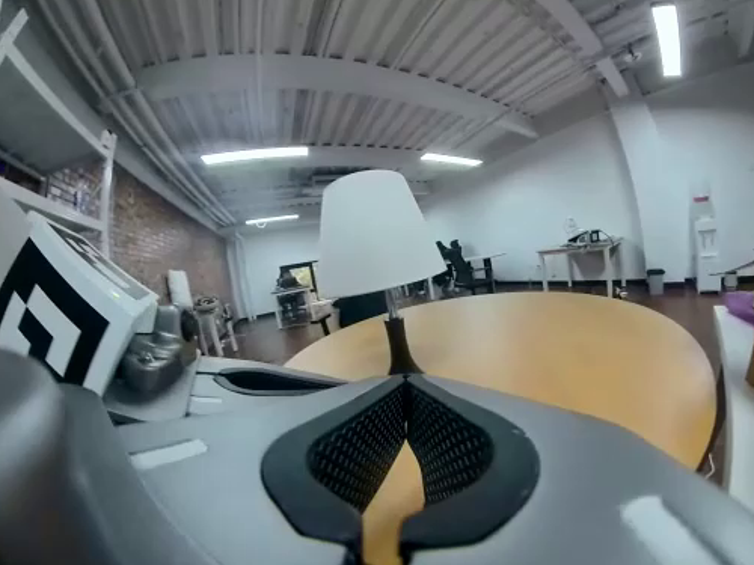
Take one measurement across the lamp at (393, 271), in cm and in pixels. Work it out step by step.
Actual size: about 17.8 cm
Opposite edges: (318, 271), (441, 271)
Size in pixels = 441 - 318 = 123 px
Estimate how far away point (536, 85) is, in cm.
240.3
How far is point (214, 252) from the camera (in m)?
4.175
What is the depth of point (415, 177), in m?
5.359
